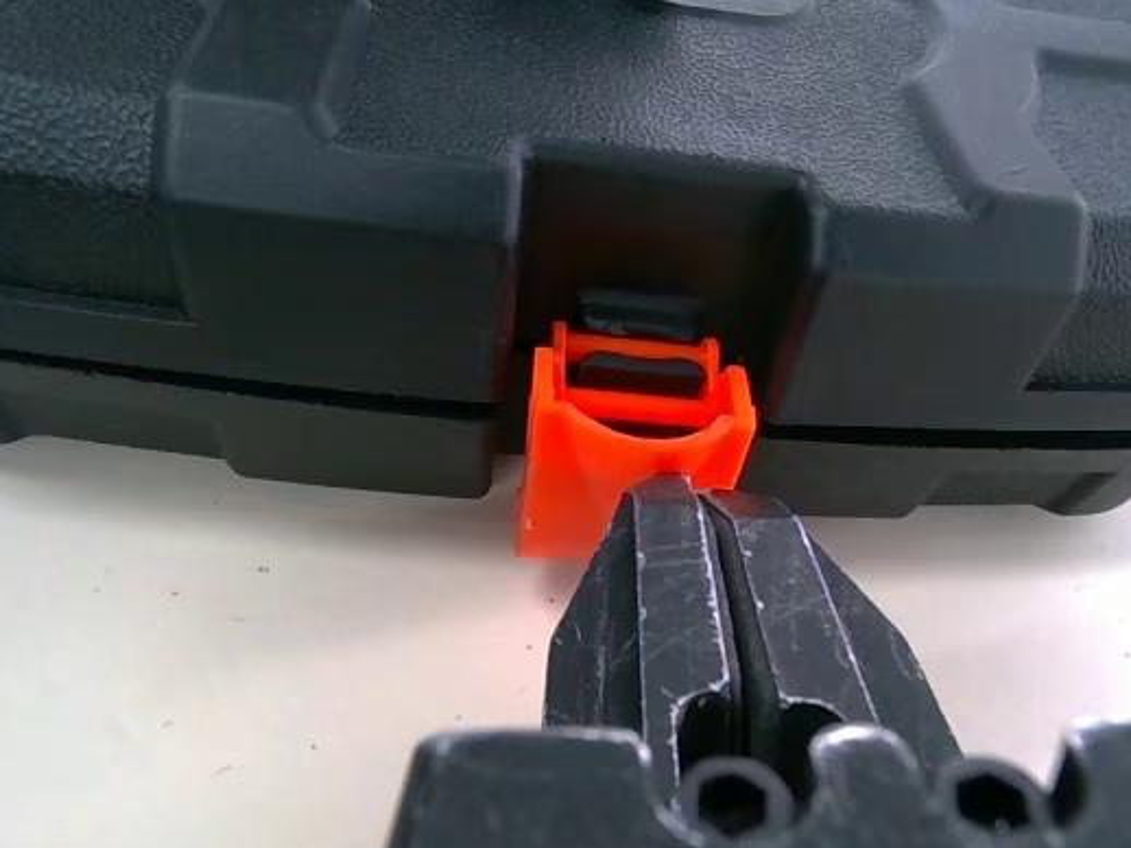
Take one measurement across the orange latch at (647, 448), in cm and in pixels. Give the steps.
Physical span ≈ 2.9 cm
Edge pixels: (526, 438), (747, 458)
Span in pixels = √((747 - 526)² + (458 - 438)²) = 222 px
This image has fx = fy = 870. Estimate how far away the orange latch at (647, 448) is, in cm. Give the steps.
Distance = focal length · physical span / span in pixels = 870 · 2.9 / 222 = 11.4 cm
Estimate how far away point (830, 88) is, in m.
0.124
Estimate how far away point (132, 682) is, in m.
0.115
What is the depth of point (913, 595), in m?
0.149
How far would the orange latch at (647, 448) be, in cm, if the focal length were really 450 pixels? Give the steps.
Distance = focal length · physical span / span in pixels = 450 · 2.9 / 222 = 5.9 cm
